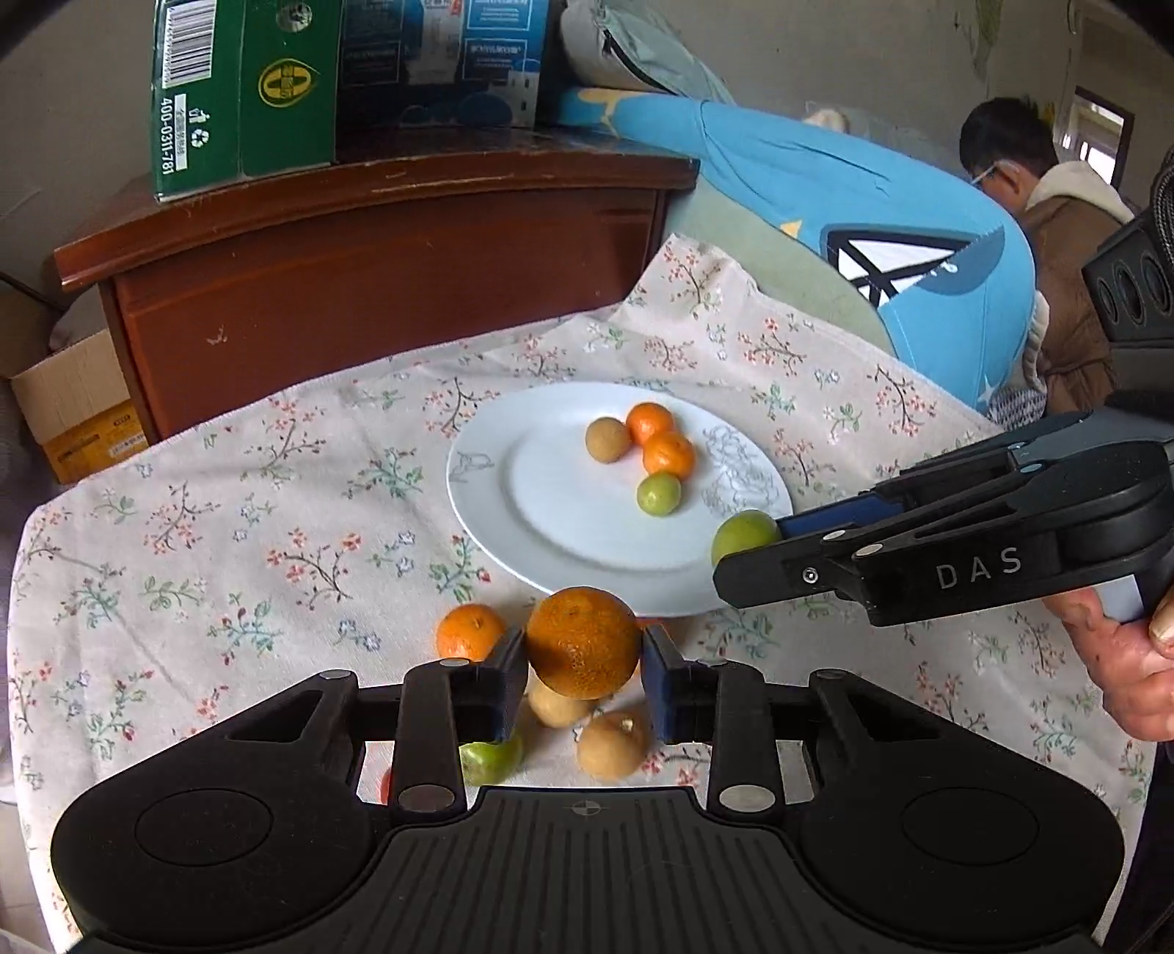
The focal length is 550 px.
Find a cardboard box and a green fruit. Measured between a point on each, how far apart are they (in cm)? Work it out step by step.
Cardboard box: at (417, 61), depth ≈ 40.5 cm
Green fruit: at (752, 528), depth ≈ 19.2 cm
Offset across the image ≈ 52.5 cm
Depth offset = 40.5 − 19.2 = 21.3 cm
Straight-line distance = √(offset across the image² + depth offset²) = √(52.5² + 21.3²) = 56.7 cm
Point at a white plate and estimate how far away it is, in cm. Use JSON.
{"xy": [556, 514], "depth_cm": 30.1}
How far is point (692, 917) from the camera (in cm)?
4.1
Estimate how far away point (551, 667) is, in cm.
13.8
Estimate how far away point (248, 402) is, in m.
0.330
